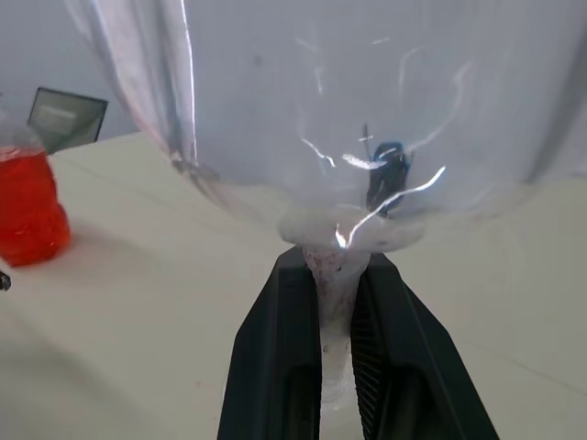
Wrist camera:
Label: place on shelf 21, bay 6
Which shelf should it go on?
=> Shelf 21
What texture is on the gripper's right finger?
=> Fine ridges
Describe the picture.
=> A dark two-fingered gripper pinches part of a clear, shiny plastic object above a pale surface, with a container of red liquid at the left.
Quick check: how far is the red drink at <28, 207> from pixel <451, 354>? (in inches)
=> 13.3 inches
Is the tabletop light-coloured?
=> Yes, it is.
